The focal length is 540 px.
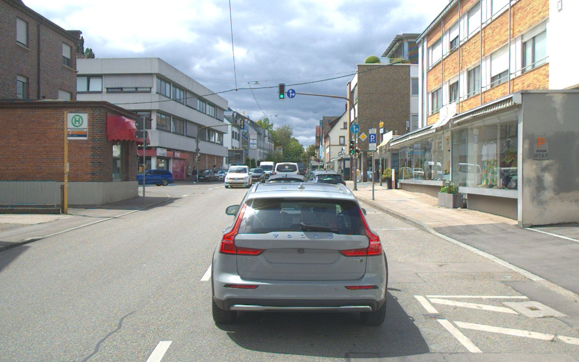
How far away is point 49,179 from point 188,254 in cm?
1510

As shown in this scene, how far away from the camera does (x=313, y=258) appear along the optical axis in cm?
500

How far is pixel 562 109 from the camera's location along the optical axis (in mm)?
13950

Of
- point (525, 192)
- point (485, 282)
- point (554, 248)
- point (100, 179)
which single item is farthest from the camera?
point (100, 179)

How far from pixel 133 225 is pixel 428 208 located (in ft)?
34.4

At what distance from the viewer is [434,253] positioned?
10885 mm

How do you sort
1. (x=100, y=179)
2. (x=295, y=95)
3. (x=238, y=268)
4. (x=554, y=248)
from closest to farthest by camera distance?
(x=238, y=268) → (x=554, y=248) → (x=100, y=179) → (x=295, y=95)

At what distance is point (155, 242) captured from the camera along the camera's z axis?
41.0ft

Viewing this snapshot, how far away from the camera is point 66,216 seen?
19202 mm

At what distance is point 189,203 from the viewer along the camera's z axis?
2526 cm

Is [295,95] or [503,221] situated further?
[295,95]

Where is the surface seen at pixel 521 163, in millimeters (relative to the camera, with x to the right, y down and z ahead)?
(6148, -452, 14135)

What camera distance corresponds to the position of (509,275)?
8554 millimetres

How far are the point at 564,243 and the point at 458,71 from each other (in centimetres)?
1883

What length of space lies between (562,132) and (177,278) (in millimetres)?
10825

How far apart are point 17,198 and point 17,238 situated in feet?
37.1

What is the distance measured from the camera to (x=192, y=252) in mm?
10900

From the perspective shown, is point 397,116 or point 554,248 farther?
point 397,116

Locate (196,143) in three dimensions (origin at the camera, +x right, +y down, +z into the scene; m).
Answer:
(-11.99, -4.63, 69.98)

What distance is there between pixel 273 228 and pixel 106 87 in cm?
5565

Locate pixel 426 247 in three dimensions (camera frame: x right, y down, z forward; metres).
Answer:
(3.00, 1.39, 11.68)

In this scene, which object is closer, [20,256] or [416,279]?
[416,279]

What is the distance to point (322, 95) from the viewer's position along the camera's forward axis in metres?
34.9
